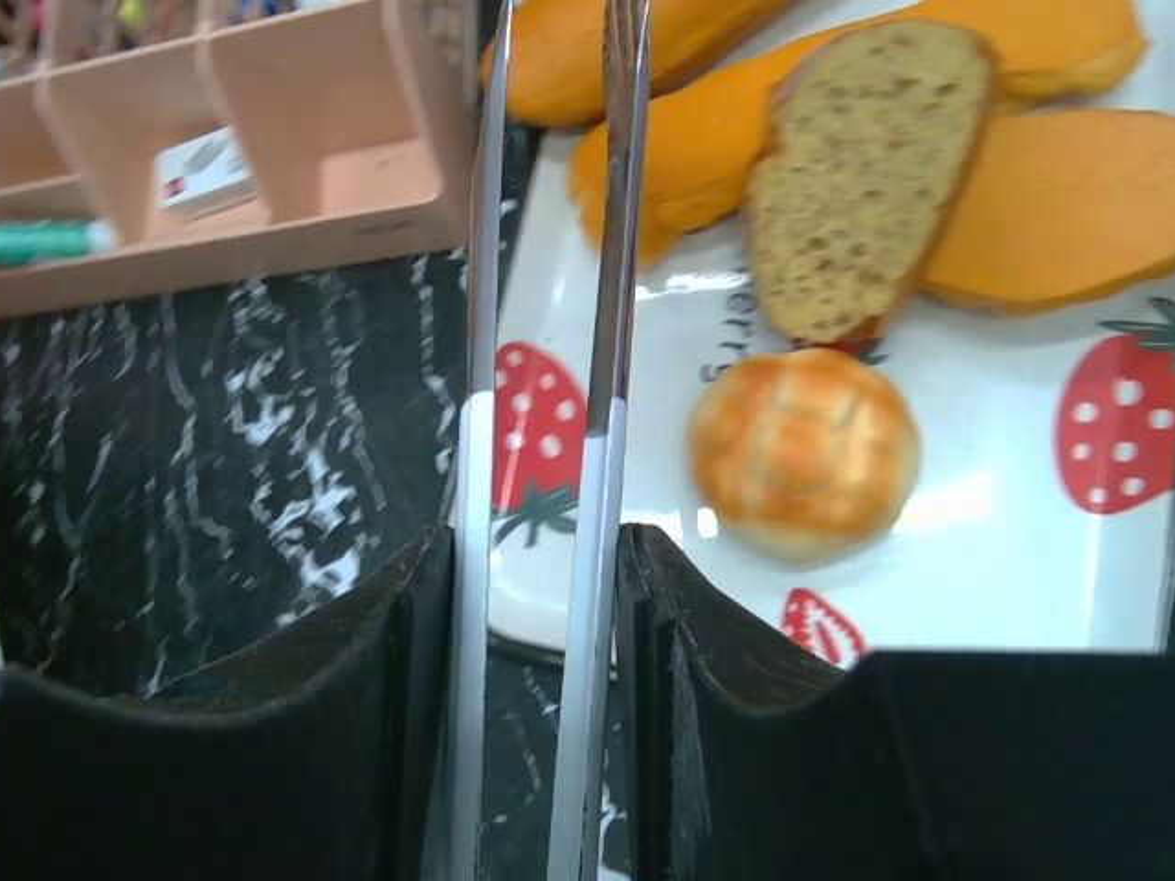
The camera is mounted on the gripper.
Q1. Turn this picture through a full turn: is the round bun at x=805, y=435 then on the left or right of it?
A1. Right

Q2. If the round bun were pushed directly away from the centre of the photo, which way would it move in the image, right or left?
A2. Right

